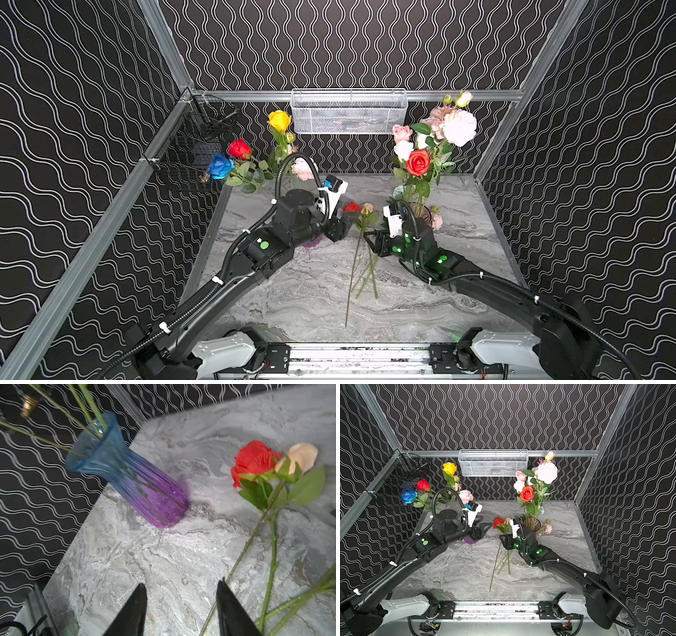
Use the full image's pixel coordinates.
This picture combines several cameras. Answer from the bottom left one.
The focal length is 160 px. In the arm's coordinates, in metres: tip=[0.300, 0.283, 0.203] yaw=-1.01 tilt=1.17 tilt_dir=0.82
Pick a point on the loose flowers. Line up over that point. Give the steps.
Loose flowers: pixel (250, 460)
Going straight down, the gripper lands at: (247, 610)
Error right in the image ≈ 0.067 m
Error up in the image ≈ 0.200 m
Image right, in the arm's axes = (cos(yaw), sin(yaw)) = (cos(-1.01), sin(-1.01)) = (0.532, -0.847)
Image up, in the arm's axes = (-sin(yaw), cos(yaw)) = (0.847, 0.532)
Move = error right × image right + error up × image up = 0.067 × (0.532, -0.847) + 0.200 × (0.847, 0.532) = (0.205, 0.050) m
New position = tip + move = (0.300, 0.283) + (0.205, 0.050) = (0.505, 0.333) m
Distance to move = √(0.205² + 0.050²) = 0.211 m
Lined up to begin with (within 0.02 m)? 0.211 ≥ 0.02, so no
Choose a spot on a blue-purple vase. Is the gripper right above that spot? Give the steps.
Blue-purple vase: pixel (131, 477)
Going straight down, the gripper lands at: (247, 610)
Error right in the image ≈ -0.113 m
Error up in the image ≈ 0.169 m
Image right, in the arm's axes = (cos(yaw), sin(yaw)) = (cos(-1.01), sin(-1.01)) = (0.532, -0.847)
Image up, in the arm's axes = (-sin(yaw), cos(yaw)) = (0.847, 0.532)
Move = error right × image right + error up × image up = -0.113 × (0.532, -0.847) + 0.169 × (0.847, 0.532) = (0.083, 0.186) m
New position = tip + move = (0.300, 0.283) + (0.083, 0.186) = (0.383, 0.469) m
Distance to move = √(0.083² + 0.186²) = 0.204 m
Lined up (within 0.02 m)? 0.204 ≥ 0.02, so no
